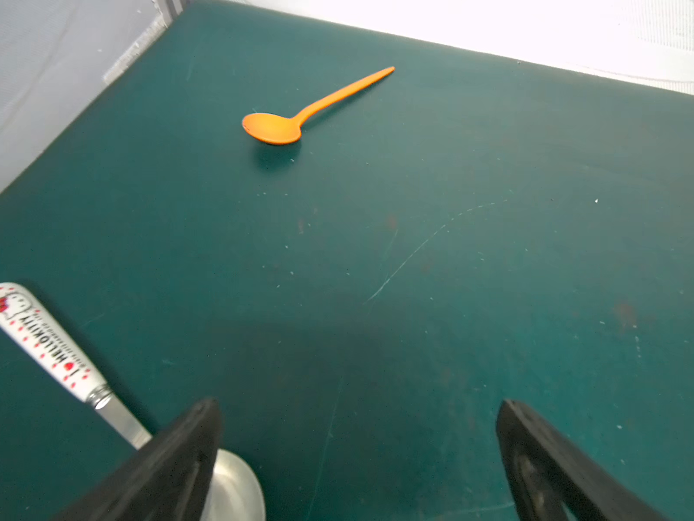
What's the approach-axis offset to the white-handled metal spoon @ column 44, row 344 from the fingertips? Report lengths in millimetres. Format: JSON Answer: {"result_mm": 43}
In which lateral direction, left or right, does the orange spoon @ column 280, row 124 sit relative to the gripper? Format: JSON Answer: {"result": "left"}
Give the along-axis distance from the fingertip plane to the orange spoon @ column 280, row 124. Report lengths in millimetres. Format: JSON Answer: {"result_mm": 192}
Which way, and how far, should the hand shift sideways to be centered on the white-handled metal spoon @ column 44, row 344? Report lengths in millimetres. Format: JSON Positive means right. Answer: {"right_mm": -151}
